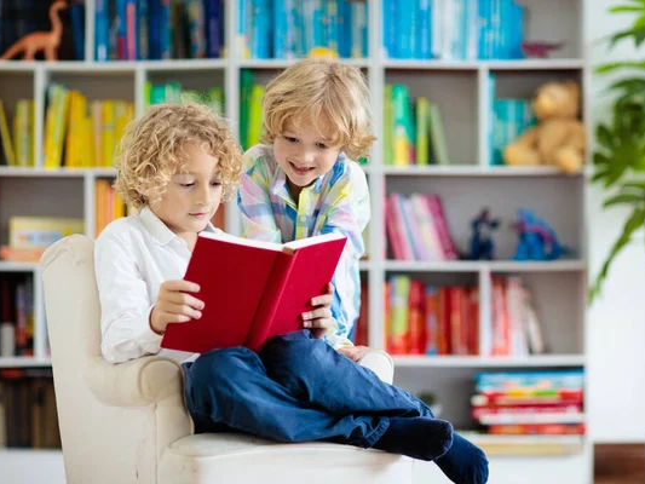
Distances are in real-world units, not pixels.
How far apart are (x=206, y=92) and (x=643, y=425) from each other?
197 centimetres

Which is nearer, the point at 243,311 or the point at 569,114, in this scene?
the point at 243,311

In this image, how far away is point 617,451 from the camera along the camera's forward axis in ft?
11.9

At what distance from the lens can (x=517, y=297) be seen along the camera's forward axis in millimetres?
3502

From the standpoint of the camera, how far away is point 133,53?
11.3ft

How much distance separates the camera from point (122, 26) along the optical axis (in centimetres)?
347

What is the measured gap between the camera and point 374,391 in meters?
1.74

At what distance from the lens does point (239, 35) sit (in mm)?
3429

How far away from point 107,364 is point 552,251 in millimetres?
2066

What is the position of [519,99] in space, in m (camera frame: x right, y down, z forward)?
(0.70, -0.51, 3.59)

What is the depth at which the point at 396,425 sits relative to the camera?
1.74 metres

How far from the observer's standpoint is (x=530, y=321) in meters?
3.51

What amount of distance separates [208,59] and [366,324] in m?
1.06

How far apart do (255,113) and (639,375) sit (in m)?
1.67

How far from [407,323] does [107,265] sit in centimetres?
179

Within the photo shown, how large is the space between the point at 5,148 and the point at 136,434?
200 cm

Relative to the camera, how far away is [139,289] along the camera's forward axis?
6.00ft

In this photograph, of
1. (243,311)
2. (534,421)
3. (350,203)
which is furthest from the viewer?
(534,421)

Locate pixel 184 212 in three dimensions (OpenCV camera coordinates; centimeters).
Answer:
(-26, -6, 192)

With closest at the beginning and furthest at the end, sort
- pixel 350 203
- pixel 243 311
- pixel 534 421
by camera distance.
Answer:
pixel 243 311
pixel 350 203
pixel 534 421

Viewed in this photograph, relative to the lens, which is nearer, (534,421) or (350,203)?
(350,203)

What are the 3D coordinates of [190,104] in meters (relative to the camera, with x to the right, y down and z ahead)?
(-0.27, -0.28, 2.03)

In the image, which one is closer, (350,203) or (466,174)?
(350,203)
